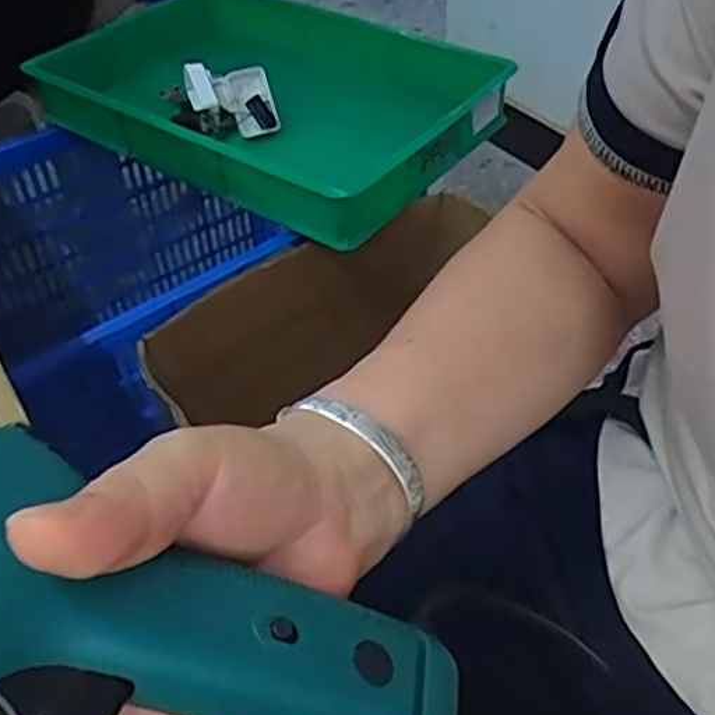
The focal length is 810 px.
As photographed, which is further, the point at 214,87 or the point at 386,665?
the point at 214,87

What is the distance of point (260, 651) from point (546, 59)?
6.025 feet

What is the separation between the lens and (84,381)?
914 mm

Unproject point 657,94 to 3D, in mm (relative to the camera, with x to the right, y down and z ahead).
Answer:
(103, -90, 276)

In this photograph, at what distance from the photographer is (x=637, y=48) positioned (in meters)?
0.279

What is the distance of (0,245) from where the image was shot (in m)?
1.281

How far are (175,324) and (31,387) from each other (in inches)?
6.50

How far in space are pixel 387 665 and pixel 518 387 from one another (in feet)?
0.431

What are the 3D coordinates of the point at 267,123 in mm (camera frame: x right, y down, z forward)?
(-130, -337, 1167)

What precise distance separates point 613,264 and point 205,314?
0.674 meters

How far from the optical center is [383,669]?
0.691 feet

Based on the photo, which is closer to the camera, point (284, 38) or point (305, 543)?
point (305, 543)

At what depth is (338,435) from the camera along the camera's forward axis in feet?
0.845

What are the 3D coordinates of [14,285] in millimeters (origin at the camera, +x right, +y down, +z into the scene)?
(-575, -121, 1372)

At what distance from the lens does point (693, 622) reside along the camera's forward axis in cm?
32.7

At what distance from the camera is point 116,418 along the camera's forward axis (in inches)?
38.73

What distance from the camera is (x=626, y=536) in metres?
0.354

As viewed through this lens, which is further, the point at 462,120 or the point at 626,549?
the point at 462,120

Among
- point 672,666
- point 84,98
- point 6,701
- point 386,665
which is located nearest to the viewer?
point 6,701

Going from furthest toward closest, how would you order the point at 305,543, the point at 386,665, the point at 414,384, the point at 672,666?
the point at 672,666 → the point at 414,384 → the point at 305,543 → the point at 386,665

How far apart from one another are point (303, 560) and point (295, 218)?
0.805 meters

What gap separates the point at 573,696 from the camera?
0.380 metres

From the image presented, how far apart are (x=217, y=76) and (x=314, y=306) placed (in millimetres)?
402
